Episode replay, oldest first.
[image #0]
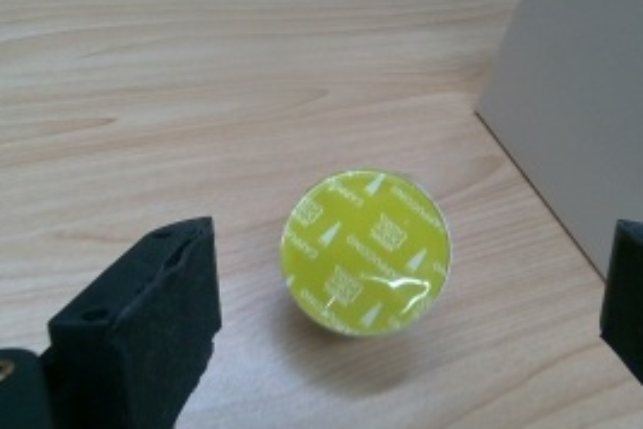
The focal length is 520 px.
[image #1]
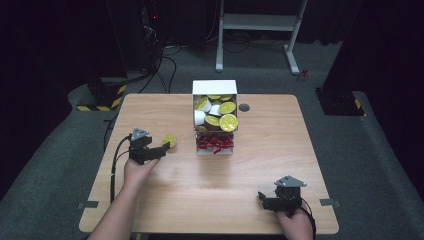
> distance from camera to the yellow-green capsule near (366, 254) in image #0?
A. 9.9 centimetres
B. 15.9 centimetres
B
